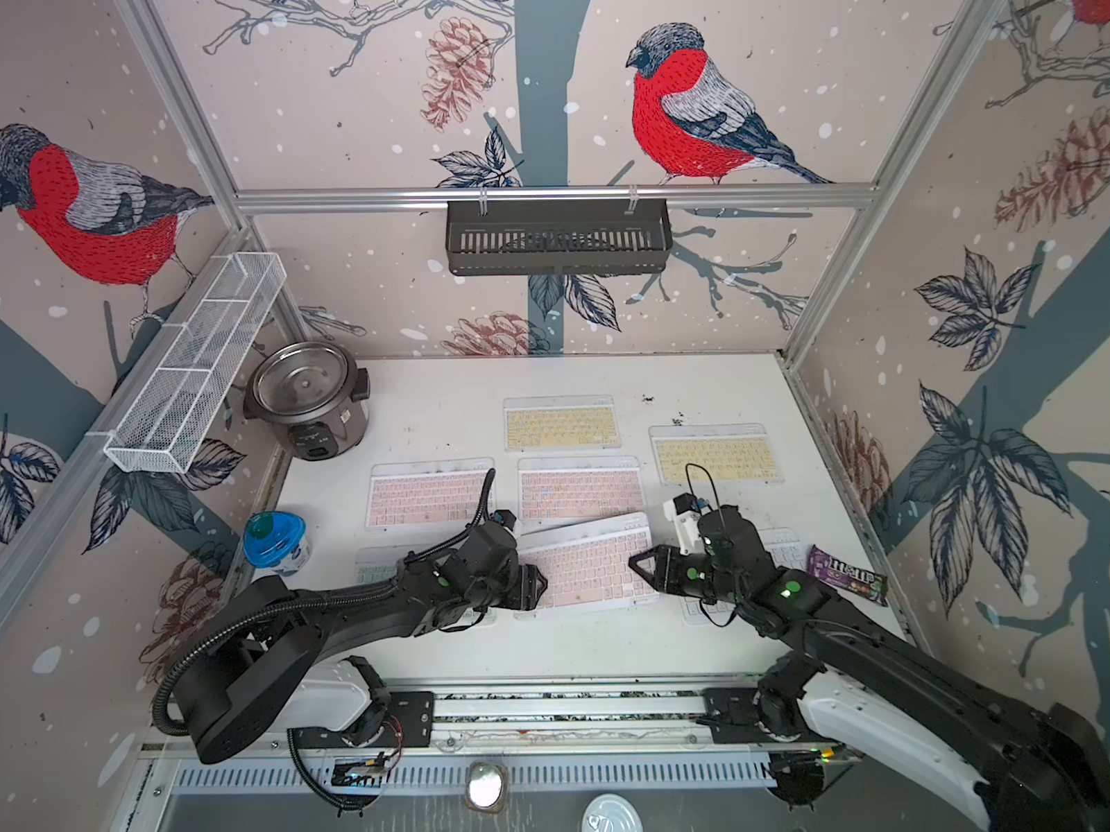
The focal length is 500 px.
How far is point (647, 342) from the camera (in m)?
1.255
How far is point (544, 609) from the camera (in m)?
0.837
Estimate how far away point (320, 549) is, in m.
0.931
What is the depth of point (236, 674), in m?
0.441
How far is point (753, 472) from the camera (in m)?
1.016
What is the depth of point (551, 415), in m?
1.115
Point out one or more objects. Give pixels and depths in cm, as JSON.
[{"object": "white wire mesh shelf", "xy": [238, 289], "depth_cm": 92.6}, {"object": "steel rice cooker pot", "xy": [320, 406], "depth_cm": 91.8}, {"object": "blue lidded container", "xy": [272, 539], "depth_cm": 83.9}]
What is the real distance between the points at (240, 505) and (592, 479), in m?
0.702
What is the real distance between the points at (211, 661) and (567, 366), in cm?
95.4
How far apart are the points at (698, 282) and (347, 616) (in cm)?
97.2
